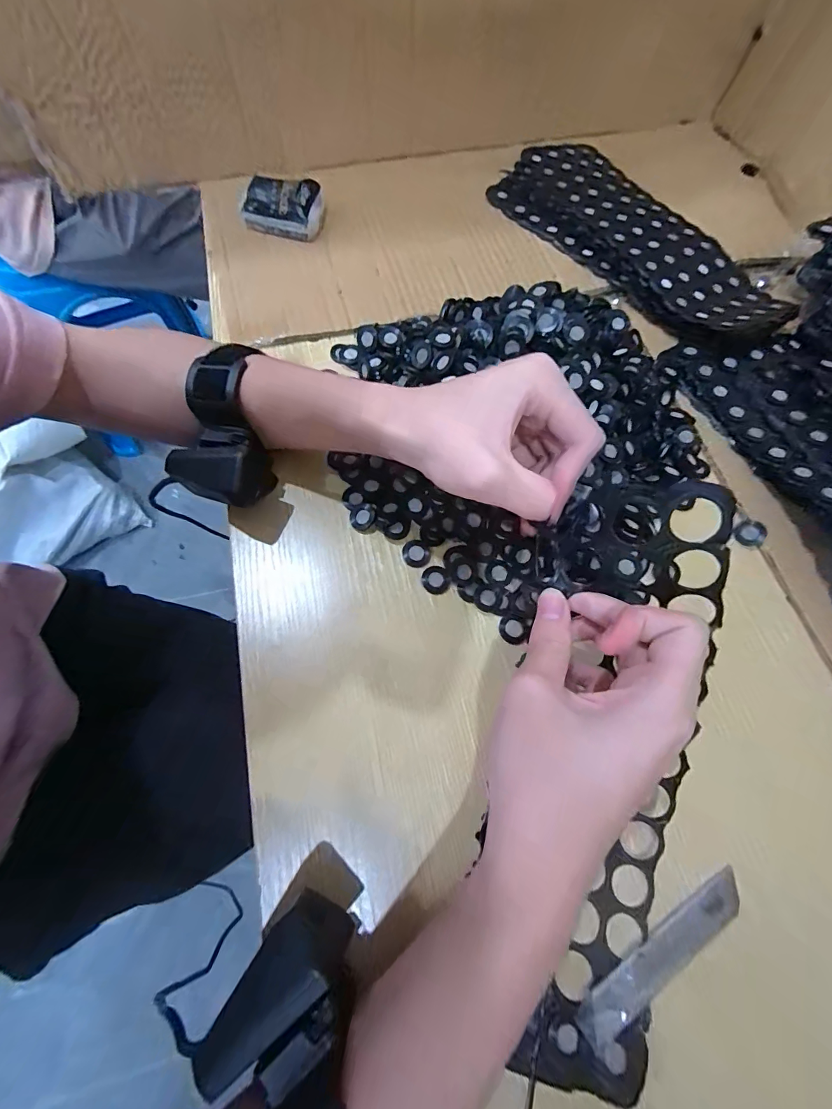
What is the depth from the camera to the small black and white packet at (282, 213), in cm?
38.2
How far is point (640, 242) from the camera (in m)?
0.396
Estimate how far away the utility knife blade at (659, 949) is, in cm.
21.0
